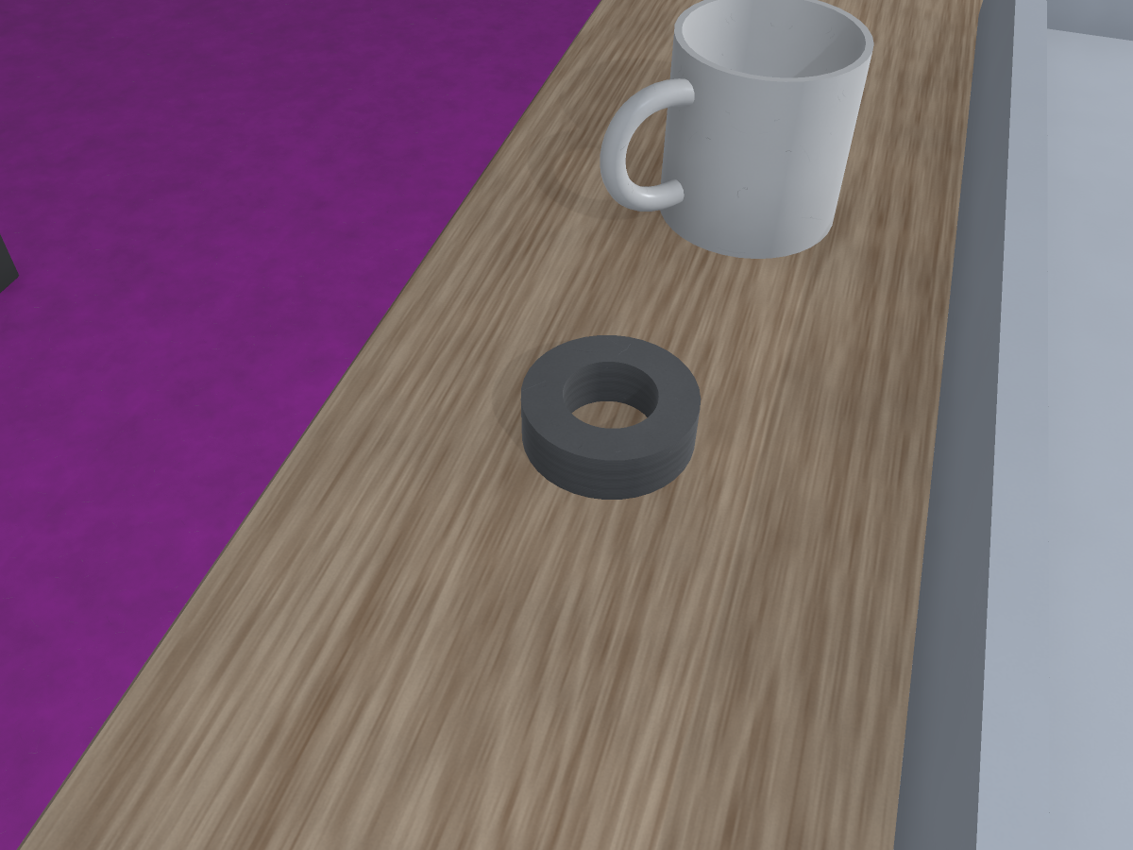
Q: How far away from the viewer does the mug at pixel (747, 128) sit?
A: 388 mm
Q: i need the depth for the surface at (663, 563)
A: 319 mm
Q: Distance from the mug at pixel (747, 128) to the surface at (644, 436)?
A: 135 mm
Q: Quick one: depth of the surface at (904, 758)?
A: 272 mm
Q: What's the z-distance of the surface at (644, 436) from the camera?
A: 331 mm
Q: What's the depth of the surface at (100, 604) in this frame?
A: 1270 mm
